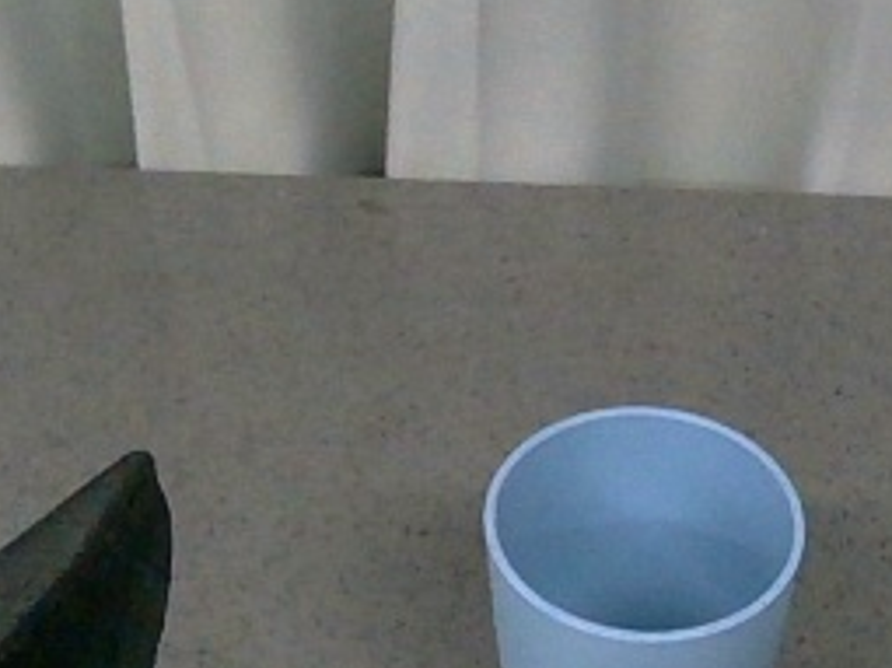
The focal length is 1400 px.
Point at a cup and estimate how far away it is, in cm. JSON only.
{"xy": [648, 529], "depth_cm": 38.9}
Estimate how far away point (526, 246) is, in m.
0.63
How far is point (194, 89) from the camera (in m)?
0.65
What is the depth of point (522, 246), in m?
0.63
